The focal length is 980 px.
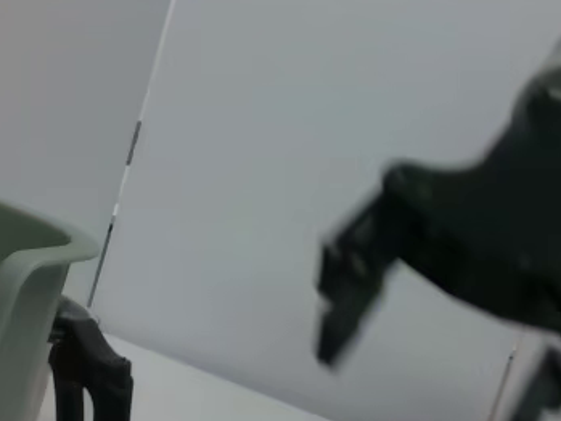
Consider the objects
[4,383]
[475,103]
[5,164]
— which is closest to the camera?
[4,383]

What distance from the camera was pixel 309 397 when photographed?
0.87 m

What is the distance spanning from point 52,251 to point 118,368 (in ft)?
0.66

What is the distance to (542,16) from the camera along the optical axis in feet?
2.67

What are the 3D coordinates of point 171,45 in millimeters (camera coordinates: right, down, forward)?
(-99, -149, 886)

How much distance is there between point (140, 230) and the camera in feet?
2.96

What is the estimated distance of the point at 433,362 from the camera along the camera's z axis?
843 mm

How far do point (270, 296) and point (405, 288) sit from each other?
120 millimetres

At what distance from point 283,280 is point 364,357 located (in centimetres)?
9.8

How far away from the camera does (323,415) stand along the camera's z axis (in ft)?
2.85

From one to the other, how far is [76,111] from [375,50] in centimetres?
25.7

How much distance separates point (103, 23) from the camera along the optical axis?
79.1cm

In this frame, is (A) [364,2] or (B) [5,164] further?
(A) [364,2]

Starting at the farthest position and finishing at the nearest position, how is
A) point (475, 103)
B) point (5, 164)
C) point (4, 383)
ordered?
point (475, 103)
point (5, 164)
point (4, 383)

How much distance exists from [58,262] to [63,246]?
1.8 cm

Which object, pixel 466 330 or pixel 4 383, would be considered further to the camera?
pixel 466 330

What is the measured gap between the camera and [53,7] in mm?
719

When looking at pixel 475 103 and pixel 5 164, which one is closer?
pixel 5 164

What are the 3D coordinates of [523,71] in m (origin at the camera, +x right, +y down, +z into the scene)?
(0.198, -0.113, 0.816)

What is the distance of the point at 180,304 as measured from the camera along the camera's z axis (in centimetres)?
89.7

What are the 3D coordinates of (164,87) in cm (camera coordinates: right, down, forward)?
(-10.5, -11.2, 88.9)

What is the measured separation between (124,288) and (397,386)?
26.7 centimetres

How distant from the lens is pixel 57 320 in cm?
48.7
